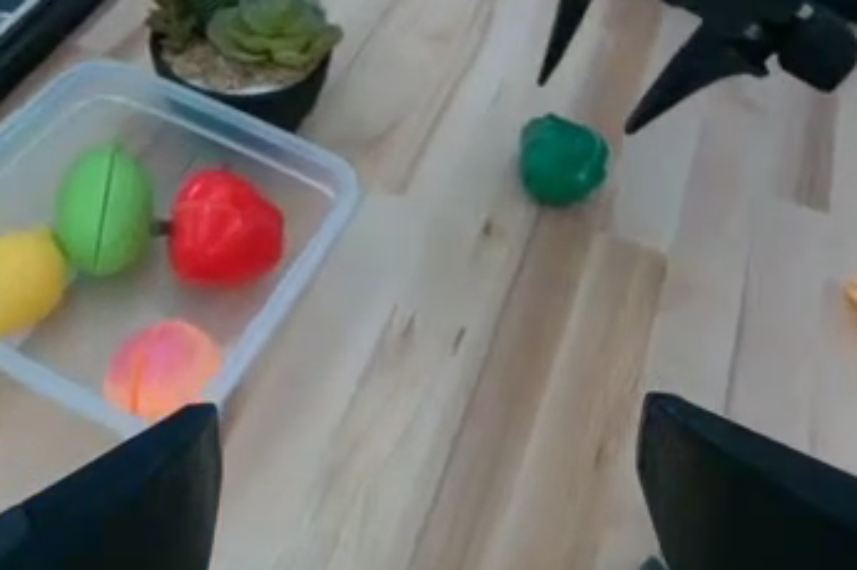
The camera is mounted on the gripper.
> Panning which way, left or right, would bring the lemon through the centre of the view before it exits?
left
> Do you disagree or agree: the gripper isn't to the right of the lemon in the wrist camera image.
disagree
